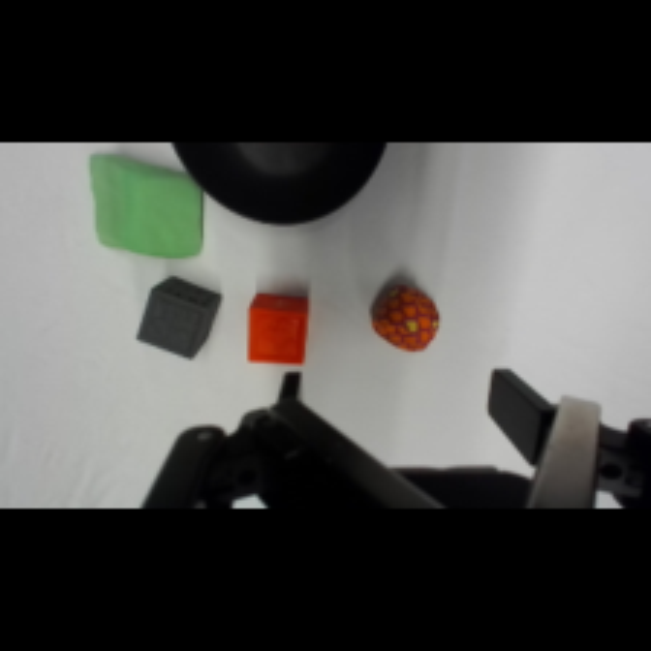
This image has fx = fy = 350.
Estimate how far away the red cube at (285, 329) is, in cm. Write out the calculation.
Actual size ≈ 5.3 cm
Edge pixels: (251, 329), (306, 329)
Size in pixels = 306 - 251 = 55 px
Depth = focal length · actual size / size in pixels = 350 · 5.3 / 55 = 33.7 cm
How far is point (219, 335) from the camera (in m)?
0.39
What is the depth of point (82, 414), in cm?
41.6
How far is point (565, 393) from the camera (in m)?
0.43
